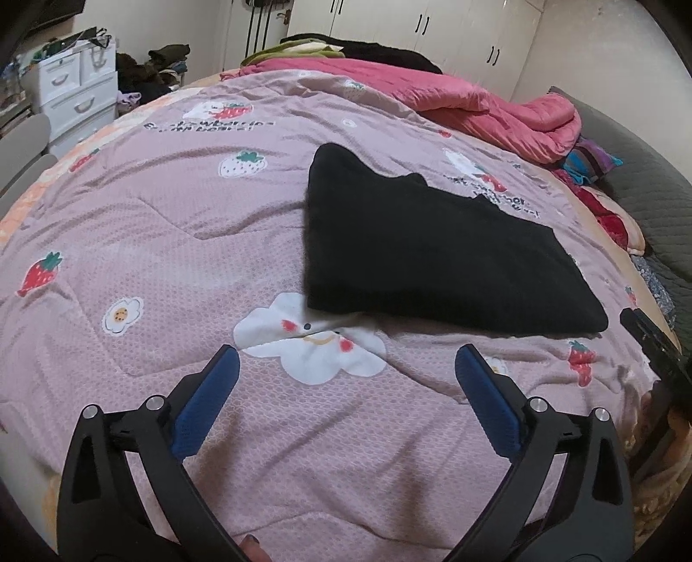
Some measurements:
Question: Check which of point (228, 441) and the rough rectangle at (433, 255) is farther from the camera.
Answer: the rough rectangle at (433, 255)

Question: Looking at this photo, is the pink strawberry-print quilt at (173, 225) farther from the camera than point (391, 407)?
Answer: yes

Question: how much behind point (284, 396) is point (325, 306)
[mm]
Answer: about 36 millimetres

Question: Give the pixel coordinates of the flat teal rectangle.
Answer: No flat teal rectangle in view, so I can't say.

